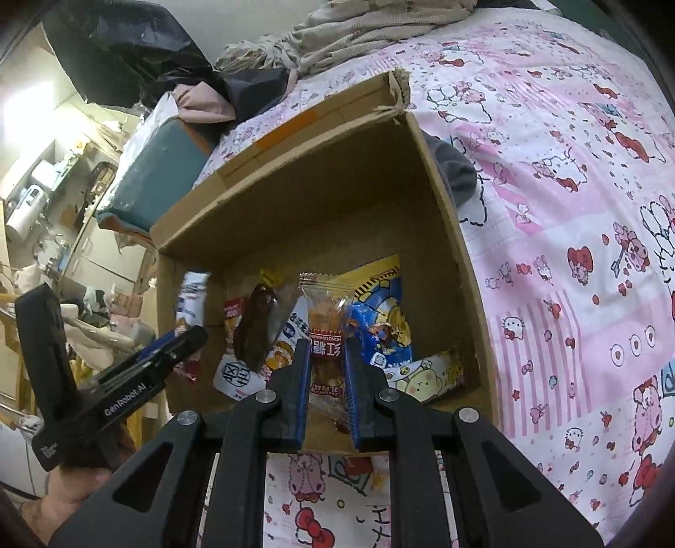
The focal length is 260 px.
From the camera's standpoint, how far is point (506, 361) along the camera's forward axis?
0.159 meters

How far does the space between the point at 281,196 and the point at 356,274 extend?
86 mm

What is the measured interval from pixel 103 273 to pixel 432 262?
272.1 cm

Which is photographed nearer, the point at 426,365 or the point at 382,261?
the point at 426,365

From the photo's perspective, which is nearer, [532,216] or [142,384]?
[142,384]

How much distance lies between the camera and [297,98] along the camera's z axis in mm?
611

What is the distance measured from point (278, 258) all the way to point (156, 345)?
16.0cm

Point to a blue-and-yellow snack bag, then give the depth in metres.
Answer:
(382,320), 0.174 metres

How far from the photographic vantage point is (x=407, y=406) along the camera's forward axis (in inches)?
2.74

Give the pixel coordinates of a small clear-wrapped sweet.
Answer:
(327, 337)

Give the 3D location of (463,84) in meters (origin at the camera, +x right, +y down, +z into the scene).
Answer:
(0.215, -0.310, 0.279)

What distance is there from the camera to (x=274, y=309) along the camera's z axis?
0.849ft

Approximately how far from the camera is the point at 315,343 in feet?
0.406

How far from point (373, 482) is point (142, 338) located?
175.6 cm

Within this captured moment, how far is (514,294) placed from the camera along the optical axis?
0.560 feet

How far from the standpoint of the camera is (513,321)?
0.167 meters

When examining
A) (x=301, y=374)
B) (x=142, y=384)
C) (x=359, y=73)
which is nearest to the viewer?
(x=301, y=374)

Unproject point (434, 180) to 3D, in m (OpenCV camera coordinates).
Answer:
(0.054, -0.050, 0.115)

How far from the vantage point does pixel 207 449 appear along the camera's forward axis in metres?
0.060
